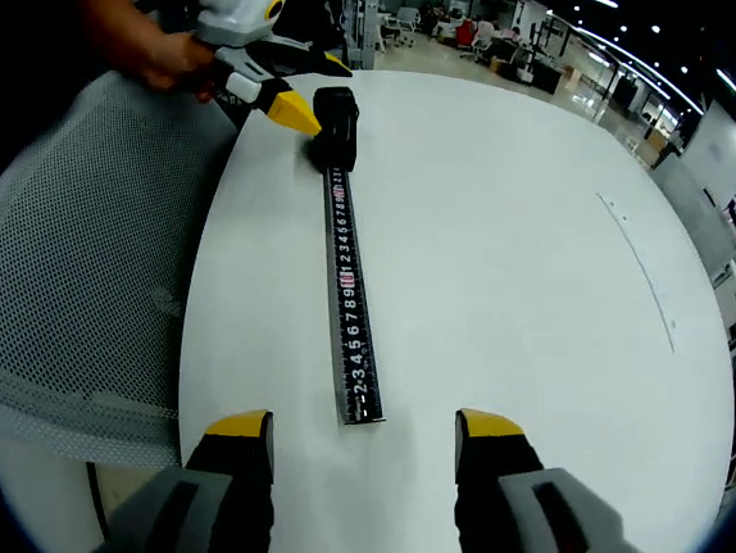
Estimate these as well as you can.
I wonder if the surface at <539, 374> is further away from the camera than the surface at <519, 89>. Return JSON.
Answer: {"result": false}
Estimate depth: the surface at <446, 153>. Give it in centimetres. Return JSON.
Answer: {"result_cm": 32.2}
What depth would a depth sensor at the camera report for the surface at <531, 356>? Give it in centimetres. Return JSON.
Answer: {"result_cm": 18.8}
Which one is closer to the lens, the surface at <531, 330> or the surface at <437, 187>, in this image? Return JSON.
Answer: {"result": "surface at <531, 330>"}
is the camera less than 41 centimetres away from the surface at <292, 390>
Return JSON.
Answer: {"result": true}
